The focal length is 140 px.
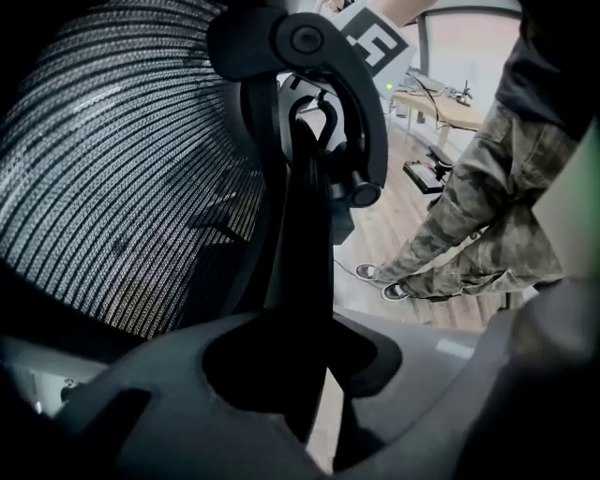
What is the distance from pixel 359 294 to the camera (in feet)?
2.700

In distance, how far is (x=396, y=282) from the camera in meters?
0.759

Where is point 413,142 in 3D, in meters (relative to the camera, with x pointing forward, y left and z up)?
(1.365, -1.493, 1.265)

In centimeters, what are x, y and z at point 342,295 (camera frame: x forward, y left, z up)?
(84.9, -26.5, -36.9)

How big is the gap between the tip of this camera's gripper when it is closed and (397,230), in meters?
1.104

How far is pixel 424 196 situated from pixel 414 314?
996mm

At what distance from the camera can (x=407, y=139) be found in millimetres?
1422

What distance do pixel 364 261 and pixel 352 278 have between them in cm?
15.1

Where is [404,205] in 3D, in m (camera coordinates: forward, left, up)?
(1.016, -0.863, 0.272)

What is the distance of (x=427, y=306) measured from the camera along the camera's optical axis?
657mm

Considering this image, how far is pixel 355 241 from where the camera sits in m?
0.996

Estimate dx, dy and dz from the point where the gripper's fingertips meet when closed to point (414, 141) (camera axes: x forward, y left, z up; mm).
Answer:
(1272, -1533, 1374)

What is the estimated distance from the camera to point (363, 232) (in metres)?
1.010

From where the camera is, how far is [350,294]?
83.9 cm

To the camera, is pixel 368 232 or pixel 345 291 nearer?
pixel 345 291

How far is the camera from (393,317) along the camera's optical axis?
0.699 m

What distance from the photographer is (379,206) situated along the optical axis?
107.5 cm

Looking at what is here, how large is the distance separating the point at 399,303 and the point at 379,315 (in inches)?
5.95

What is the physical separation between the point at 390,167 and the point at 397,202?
49.2 cm

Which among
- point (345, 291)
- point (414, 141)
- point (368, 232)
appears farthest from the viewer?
point (414, 141)

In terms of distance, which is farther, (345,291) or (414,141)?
(414,141)

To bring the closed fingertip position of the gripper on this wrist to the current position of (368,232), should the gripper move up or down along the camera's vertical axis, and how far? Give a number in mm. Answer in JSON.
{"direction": "up", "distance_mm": 100}

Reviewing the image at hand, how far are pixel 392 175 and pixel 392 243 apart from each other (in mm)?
752

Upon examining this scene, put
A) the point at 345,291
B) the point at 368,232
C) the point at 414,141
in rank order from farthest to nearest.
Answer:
the point at 414,141, the point at 368,232, the point at 345,291

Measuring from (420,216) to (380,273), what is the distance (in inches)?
25.96
